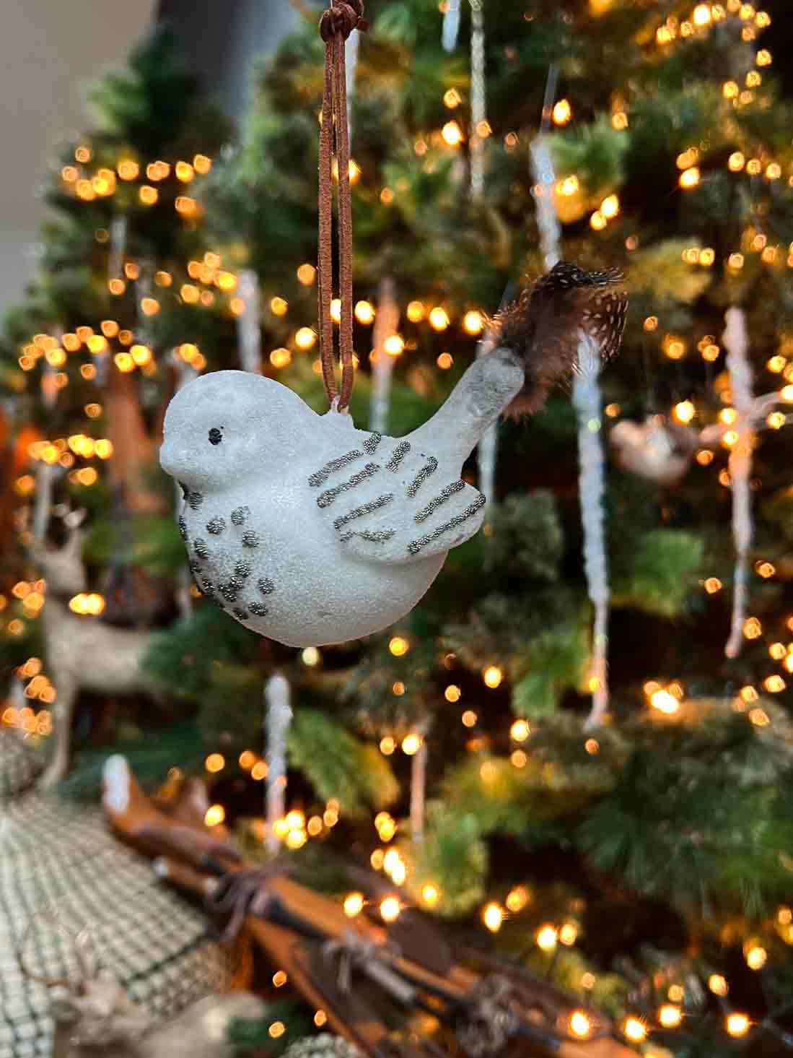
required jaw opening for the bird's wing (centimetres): 2.6
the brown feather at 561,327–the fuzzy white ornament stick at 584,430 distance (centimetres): 18.0
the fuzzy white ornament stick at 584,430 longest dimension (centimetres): 24.0
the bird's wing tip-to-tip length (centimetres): 3.7
